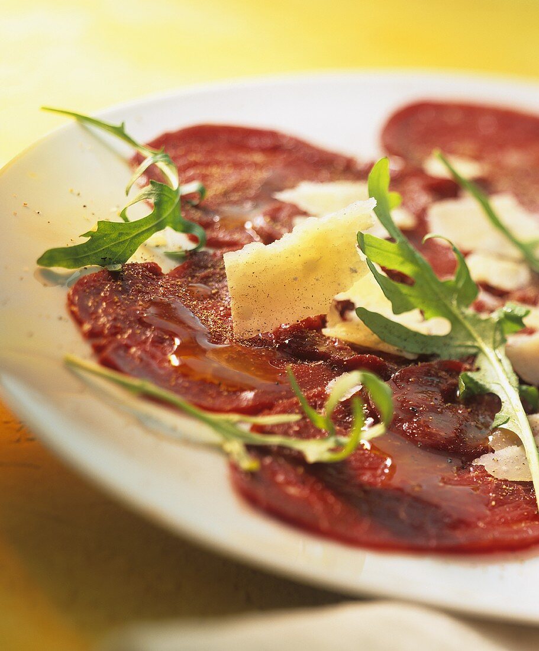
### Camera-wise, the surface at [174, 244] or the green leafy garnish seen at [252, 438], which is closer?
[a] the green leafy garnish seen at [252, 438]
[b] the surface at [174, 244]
a

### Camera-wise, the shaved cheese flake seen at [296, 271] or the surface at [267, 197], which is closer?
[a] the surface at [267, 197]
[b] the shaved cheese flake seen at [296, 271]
b

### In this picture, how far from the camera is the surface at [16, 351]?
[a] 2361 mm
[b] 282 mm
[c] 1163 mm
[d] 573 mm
b

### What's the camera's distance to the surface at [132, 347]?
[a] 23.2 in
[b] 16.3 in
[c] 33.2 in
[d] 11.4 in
d

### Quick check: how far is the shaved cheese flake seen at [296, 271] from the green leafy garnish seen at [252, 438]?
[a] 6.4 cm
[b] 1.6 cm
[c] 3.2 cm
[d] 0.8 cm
a

